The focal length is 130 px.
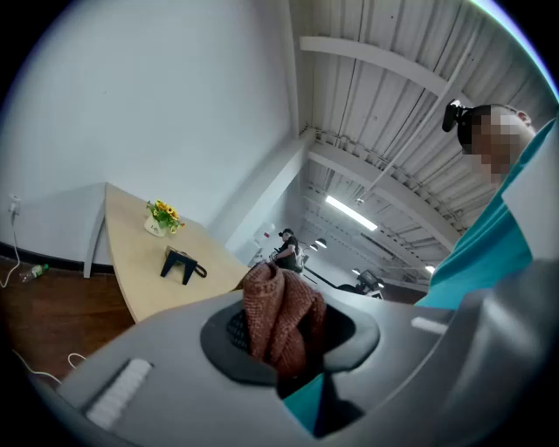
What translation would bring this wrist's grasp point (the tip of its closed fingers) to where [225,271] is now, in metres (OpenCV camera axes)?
(-0.360, 0.272, 0.654)

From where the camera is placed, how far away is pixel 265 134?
4.518 feet

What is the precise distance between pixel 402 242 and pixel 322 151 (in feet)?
10.457

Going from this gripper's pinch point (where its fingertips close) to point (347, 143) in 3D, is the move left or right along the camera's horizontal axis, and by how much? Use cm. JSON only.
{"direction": "right", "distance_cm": 101.5}

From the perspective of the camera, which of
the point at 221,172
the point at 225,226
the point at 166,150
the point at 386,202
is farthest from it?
the point at 386,202

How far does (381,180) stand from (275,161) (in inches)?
64.44

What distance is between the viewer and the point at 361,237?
3.602 m

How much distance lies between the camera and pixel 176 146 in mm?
705

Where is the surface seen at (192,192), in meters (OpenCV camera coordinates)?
(-0.804, -0.246, 1.048)

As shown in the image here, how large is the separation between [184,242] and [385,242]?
4247mm

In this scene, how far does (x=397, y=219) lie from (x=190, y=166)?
11.677 ft

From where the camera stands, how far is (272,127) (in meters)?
1.389

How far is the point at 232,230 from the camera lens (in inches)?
62.17

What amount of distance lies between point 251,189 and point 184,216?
2.890ft

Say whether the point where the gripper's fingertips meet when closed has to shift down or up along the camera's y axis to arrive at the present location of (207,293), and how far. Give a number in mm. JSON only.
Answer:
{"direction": "down", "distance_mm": 249}

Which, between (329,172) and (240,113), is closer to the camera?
(240,113)

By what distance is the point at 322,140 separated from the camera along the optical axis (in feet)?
6.558

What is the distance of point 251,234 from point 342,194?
2303 millimetres

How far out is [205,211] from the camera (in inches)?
51.83

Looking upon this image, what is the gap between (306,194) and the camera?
3.872 metres

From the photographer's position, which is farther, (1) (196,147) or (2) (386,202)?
(2) (386,202)

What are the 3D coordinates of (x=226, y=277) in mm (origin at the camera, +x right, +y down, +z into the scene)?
(-321, 337, 702)

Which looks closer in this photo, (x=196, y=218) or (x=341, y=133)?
(x=196, y=218)

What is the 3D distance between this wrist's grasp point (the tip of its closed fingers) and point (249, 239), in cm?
211.3

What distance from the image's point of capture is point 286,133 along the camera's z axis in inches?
66.15

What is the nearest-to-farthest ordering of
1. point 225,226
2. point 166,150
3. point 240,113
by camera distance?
point 166,150, point 240,113, point 225,226

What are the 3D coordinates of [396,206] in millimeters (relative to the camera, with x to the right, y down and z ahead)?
(1839, -211, 1704)
